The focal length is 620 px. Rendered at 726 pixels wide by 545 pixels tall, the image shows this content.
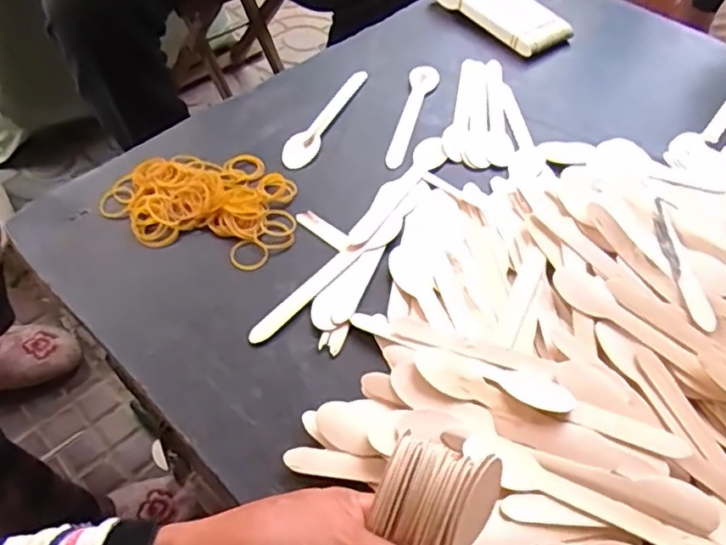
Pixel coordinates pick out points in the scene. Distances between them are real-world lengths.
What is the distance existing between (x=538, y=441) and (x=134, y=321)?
28.2cm

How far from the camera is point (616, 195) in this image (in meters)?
0.489

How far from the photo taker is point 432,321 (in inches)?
16.75

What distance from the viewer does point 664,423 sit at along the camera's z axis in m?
0.377

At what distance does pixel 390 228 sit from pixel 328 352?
0.392ft

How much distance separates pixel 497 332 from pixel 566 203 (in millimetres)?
134

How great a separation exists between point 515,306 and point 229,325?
20.0 centimetres

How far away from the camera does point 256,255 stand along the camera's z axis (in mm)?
473

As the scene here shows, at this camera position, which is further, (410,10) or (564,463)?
(410,10)

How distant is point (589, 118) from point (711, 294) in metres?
0.234

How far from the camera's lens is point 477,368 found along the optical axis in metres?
0.396

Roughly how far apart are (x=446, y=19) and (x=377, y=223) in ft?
1.116

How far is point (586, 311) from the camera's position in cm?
42.3

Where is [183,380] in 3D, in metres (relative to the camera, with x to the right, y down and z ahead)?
(-0.117, 0.071, 0.403)

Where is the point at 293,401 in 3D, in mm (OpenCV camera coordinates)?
(-45, 83, 399)

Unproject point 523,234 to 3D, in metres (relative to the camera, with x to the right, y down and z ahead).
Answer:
(0.120, -0.028, 0.461)

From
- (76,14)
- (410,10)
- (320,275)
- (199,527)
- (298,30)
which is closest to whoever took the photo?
(199,527)

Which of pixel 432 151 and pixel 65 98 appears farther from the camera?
pixel 65 98

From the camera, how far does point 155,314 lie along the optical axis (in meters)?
0.438

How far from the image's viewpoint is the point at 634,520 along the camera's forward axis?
13.74 inches

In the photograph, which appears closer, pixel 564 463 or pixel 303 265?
pixel 564 463

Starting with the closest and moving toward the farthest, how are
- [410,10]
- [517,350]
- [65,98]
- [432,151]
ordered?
1. [517,350]
2. [432,151]
3. [410,10]
4. [65,98]

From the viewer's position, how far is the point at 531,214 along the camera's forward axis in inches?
18.43
